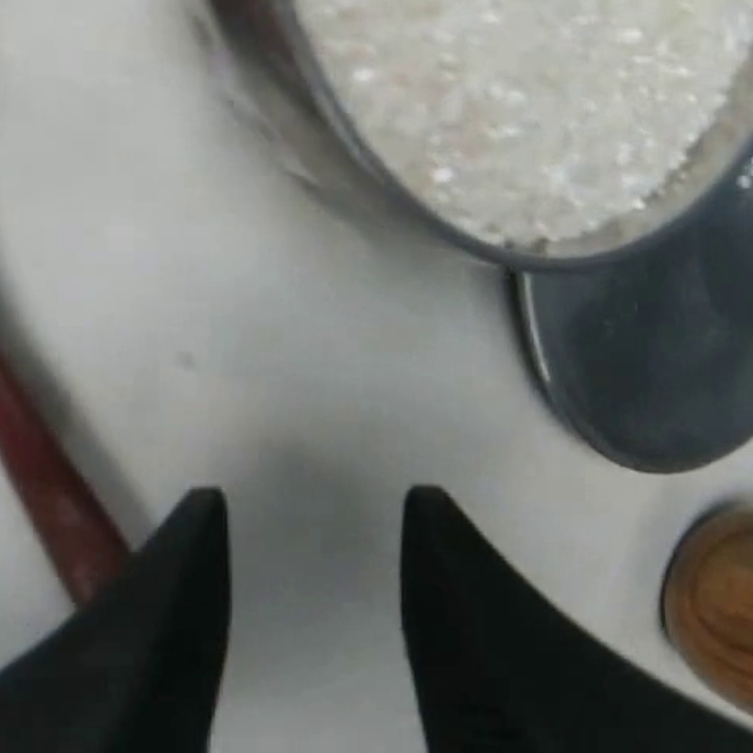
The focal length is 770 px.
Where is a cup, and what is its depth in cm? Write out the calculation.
Position in the image: (744, 614)
Endpoints: (735, 504), (735, 705)
Size in pixels = 705 - 504 = 201 px
Real size ~ 6.9 cm
Distance = focal length * real size / size in pixels = 770 * 6.9 / 201 = 26.4 cm
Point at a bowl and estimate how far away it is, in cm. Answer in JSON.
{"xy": [325, 132], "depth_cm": 9.7}
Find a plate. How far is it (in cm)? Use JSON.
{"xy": [686, 361], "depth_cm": 26.6}
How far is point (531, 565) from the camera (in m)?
0.246
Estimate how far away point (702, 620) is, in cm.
27.5
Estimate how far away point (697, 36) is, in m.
0.139
